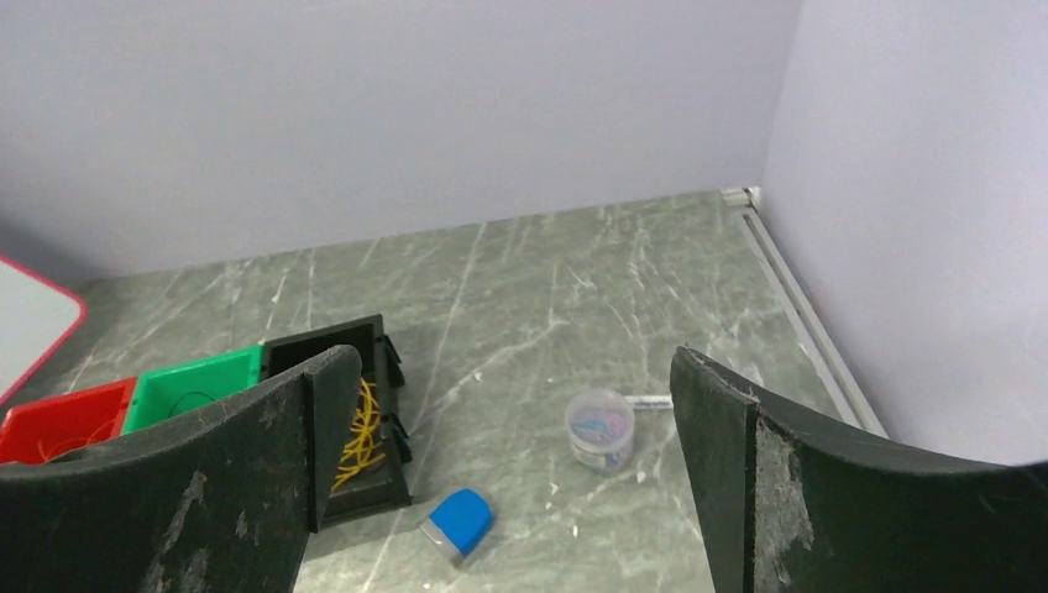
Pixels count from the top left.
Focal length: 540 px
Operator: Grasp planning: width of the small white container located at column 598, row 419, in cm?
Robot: 5.6
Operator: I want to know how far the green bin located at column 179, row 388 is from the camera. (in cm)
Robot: 52.5
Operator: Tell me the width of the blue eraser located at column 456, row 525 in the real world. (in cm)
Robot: 5.1
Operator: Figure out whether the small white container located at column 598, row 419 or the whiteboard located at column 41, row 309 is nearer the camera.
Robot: small white container
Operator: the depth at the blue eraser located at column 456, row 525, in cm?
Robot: 44.4
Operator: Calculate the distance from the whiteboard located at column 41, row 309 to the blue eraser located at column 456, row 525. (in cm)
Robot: 57.1
